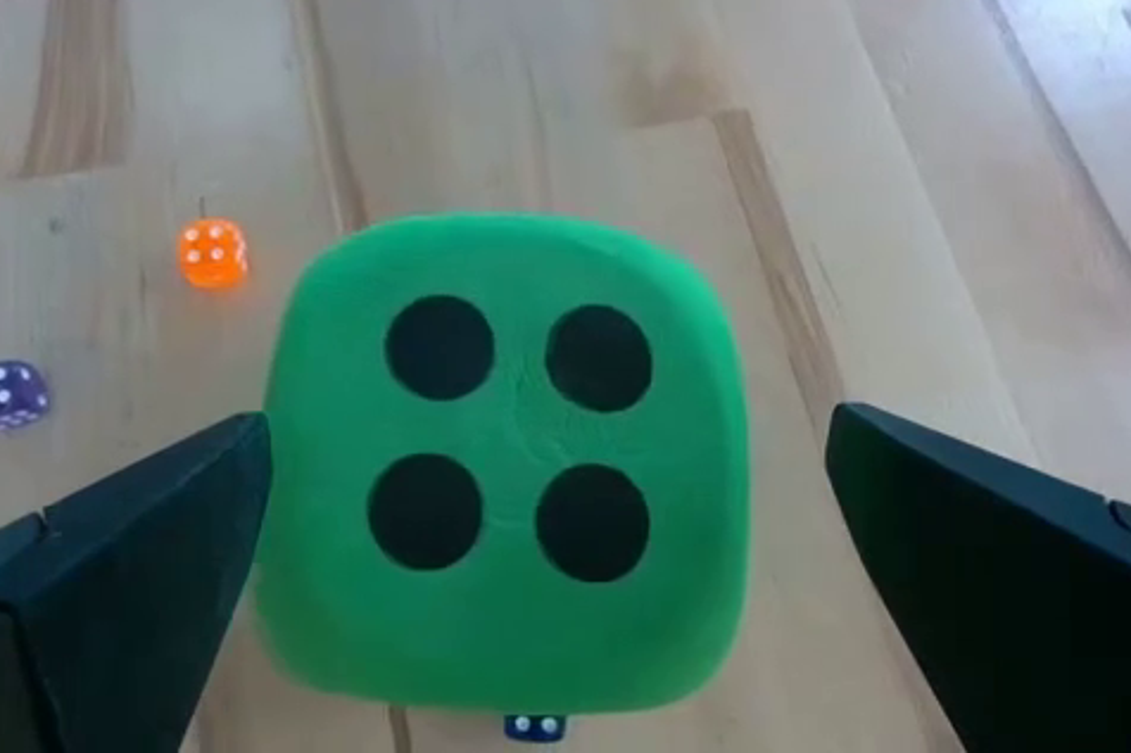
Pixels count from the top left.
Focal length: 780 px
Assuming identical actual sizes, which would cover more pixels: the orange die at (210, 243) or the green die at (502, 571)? the green die
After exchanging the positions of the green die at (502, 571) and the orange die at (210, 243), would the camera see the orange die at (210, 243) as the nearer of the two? yes
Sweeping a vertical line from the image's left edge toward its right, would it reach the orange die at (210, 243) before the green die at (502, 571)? yes
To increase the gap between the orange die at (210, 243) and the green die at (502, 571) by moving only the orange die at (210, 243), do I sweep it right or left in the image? left
